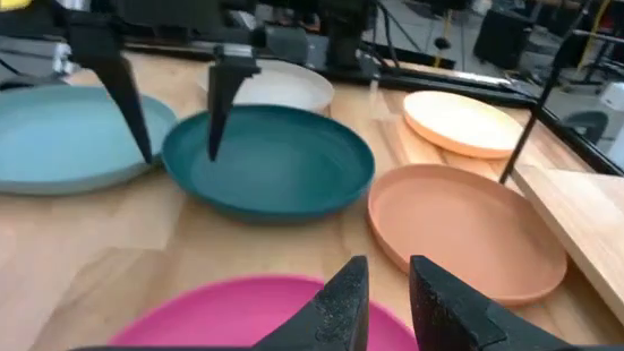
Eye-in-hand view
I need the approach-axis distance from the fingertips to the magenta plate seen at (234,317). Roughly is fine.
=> 10 cm
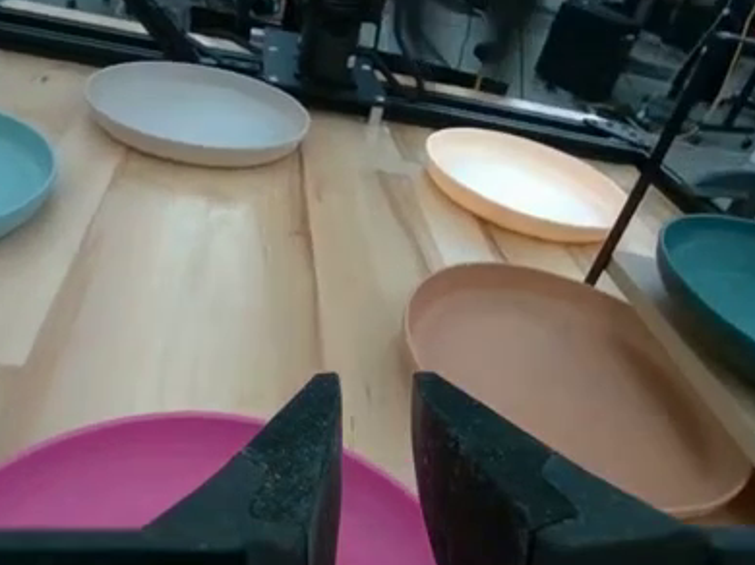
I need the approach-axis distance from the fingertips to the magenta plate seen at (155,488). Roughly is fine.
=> 10 cm
